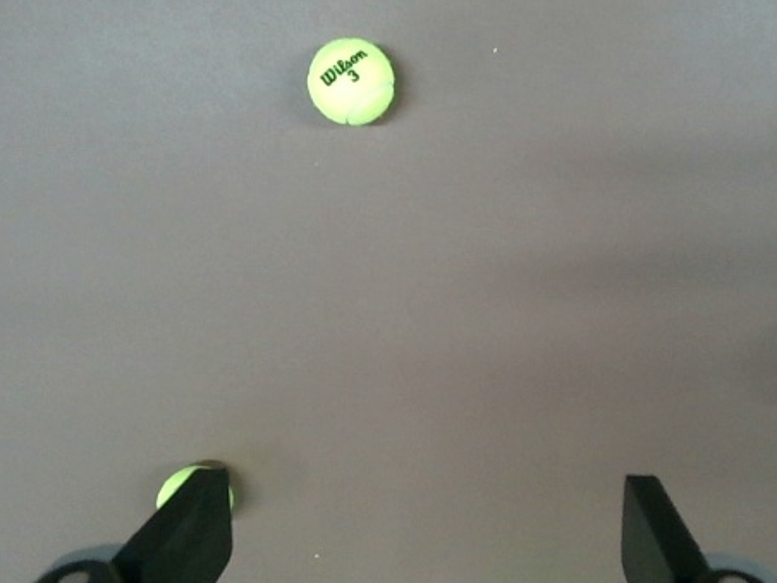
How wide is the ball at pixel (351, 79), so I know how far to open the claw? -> Probably around 6.6 cm.
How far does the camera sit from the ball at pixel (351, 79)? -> 51.2 cm.
